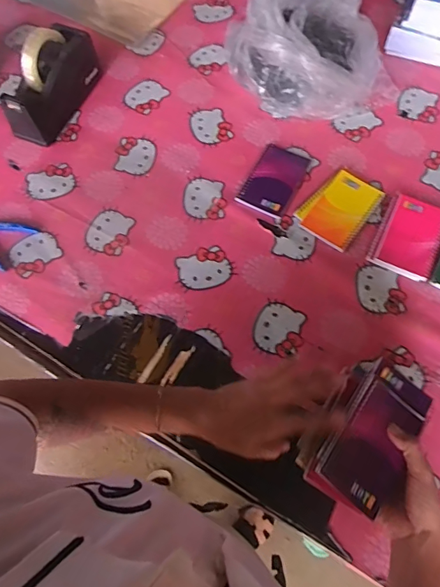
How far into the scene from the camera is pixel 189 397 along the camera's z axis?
20.39 inches

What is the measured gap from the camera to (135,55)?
91.7 centimetres

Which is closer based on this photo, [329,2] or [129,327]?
[129,327]

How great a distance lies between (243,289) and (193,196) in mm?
191

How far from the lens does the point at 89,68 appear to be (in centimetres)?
84.6

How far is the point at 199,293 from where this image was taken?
69.8 cm

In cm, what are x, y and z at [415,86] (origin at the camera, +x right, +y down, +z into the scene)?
(37.0, -39.2, 85.2)

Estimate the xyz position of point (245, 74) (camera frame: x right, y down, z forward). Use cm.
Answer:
(4.7, -41.0, 84.2)

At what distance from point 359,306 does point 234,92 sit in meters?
0.477

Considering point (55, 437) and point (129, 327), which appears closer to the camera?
point (55, 437)

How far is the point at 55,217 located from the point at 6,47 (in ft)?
1.620

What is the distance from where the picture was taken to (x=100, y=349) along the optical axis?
0.667m

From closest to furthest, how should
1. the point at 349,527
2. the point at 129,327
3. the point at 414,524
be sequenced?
the point at 414,524
the point at 349,527
the point at 129,327

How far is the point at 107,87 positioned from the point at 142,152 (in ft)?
0.592

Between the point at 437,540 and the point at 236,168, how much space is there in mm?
603

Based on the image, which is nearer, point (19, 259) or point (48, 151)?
point (19, 259)

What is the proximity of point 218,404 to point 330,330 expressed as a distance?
232mm

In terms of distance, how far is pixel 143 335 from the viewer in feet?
2.216

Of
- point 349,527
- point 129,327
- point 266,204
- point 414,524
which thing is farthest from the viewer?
point 266,204

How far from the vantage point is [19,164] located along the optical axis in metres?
0.813

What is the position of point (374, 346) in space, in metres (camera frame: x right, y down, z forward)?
(0.224, 0.078, 0.655)

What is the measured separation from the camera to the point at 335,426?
19.17 inches

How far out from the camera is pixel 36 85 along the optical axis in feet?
2.581
